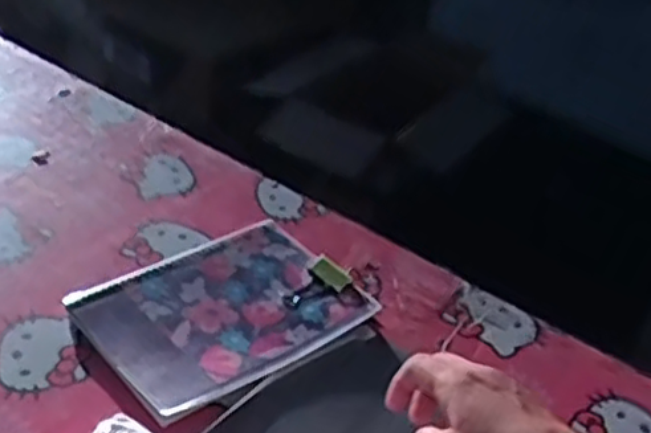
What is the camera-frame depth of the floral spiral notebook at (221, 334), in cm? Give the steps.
Edges: (63, 298), (379, 310)
True span across the view ≈ 27.0 cm
Apparent span = √((379 − 63)² + (310 − 298)²) = 316 px
Focal length ≈ 830 px
Depth = focal length × true span / apparent span = 830 × 27.0 / 316 = 70.9 cm
